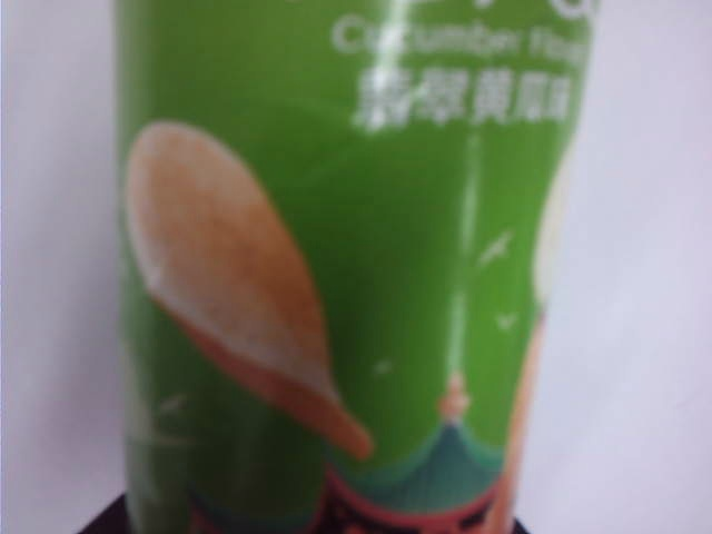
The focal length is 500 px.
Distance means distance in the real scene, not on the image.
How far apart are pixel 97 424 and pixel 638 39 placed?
0.516 feet

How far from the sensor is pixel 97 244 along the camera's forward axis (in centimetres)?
11.3

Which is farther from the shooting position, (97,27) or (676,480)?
(676,480)

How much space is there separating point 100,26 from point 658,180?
5.25 inches

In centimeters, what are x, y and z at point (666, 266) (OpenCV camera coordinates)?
(7.9, 0.0, 13.3)

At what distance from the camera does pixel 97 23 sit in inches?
4.12

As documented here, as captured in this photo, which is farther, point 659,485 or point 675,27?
point 659,485

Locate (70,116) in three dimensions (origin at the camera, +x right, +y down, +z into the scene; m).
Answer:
(-0.062, -0.032, 0.107)

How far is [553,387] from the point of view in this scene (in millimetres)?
136

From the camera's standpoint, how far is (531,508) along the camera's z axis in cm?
14.3

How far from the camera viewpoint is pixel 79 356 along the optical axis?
0.117 metres

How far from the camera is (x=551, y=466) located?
0.462 feet

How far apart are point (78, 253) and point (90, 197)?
0.042 ft

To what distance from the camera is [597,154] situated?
4.89 inches

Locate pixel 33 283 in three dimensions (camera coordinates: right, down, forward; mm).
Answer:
(-74, 3, 113)

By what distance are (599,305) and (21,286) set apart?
0.139m

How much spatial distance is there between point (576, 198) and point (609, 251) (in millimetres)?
17

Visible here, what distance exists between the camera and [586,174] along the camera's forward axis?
0.410 feet

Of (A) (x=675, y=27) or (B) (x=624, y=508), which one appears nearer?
(A) (x=675, y=27)

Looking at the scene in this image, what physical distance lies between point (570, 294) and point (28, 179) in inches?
5.09

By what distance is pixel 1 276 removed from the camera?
0.112 meters
